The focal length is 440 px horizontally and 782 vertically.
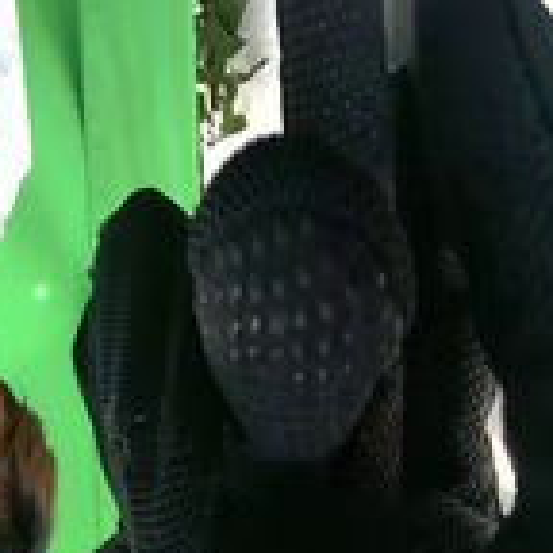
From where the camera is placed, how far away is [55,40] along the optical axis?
0.96 metres

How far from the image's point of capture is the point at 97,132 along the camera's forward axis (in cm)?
101.3

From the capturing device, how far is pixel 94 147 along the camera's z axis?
39.65 inches

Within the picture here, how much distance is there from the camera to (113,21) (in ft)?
3.32

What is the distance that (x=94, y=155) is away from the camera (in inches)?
39.73

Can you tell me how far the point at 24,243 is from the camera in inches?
37.86

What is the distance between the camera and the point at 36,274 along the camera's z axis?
989 mm
